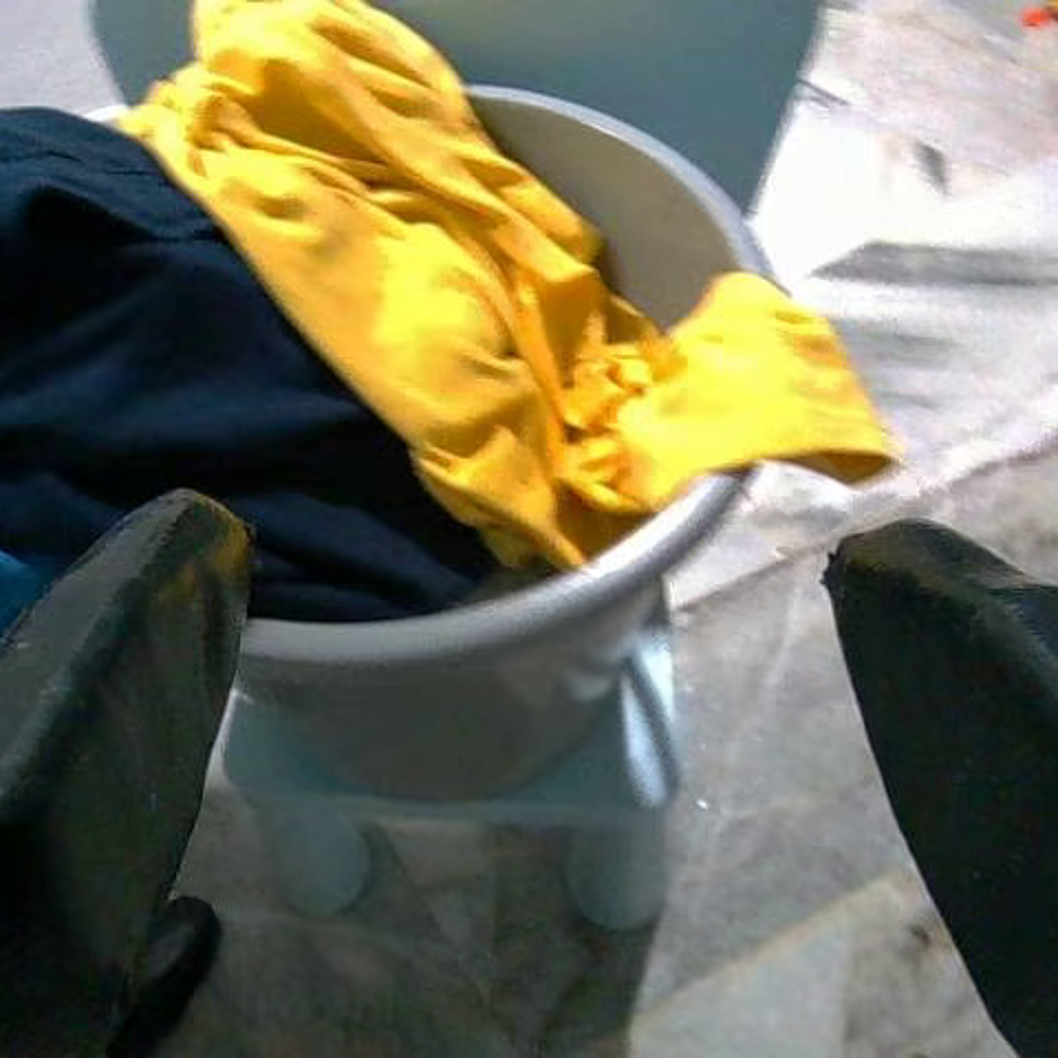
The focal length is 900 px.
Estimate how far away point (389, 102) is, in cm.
39.0
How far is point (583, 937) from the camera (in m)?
0.76
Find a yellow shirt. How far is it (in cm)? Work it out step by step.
Position in the image: (424, 263)
Edge pixels: (159, 86), (707, 471)
Span in pixels = √((707 − 159)² + (471 − 86)²) = 670 px
True span ≈ 26.4 cm
Distance from the camera = focal length × true span / span in pixels = 900 × 26.4 / 670 = 35.5 cm
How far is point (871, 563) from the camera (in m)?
0.09
